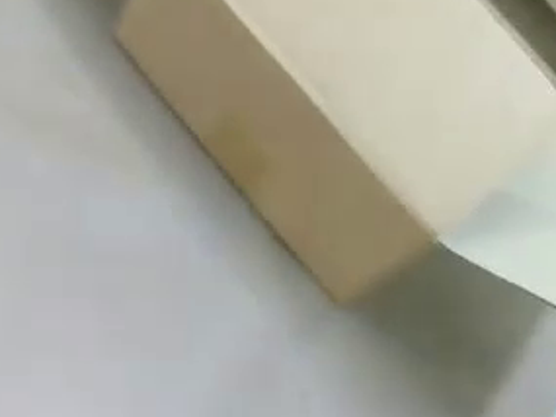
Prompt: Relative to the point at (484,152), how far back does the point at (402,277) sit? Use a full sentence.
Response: Relative to the point at (484,152), the point at (402,277) is further back by 113mm.

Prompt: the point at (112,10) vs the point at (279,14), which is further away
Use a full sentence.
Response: Between the point at (112,10) and the point at (279,14), the object deeper in the scene is the point at (112,10).

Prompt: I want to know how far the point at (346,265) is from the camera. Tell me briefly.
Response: The point at (346,265) is at a depth of 443mm.

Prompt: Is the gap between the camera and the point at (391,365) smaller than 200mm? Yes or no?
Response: no

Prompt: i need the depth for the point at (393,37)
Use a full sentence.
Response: Relative to the camera, the point at (393,37) sits at a depth of 401mm.

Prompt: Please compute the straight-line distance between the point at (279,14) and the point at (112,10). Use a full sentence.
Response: The point at (112,10) lies at a distance from the point at (279,14) of about 159mm.

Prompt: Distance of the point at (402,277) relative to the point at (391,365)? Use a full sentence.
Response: The segment joining the point at (391,365) and the point at (402,277) has a length of 71mm.

